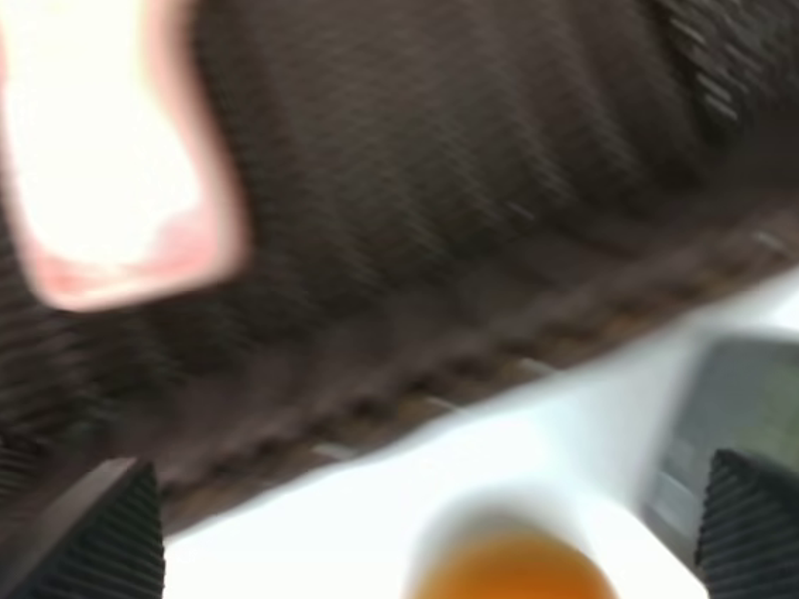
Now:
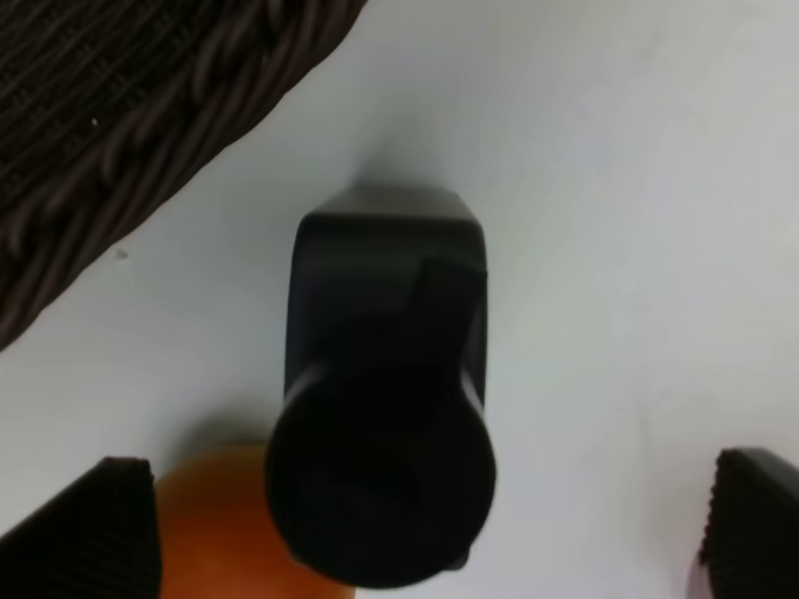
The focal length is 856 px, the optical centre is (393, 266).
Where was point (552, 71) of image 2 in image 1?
out of view
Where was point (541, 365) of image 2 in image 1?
hidden
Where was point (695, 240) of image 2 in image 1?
out of view
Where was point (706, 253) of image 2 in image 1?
out of view
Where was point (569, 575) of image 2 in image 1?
out of view
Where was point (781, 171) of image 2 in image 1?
out of view
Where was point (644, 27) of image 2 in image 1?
out of view
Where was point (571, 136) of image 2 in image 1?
out of view
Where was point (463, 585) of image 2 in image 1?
out of view
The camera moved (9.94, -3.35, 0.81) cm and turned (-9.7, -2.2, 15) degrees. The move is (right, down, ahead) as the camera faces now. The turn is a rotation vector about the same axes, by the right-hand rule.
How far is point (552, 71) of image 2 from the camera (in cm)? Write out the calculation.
Same point in image 1: out of view, so can't triangulate
Depth by eye ≈ 25.7 cm
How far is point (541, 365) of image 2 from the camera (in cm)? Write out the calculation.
Same point in image 1: hidden, so can't triangulate
Depth by eye ≈ 27.5 cm
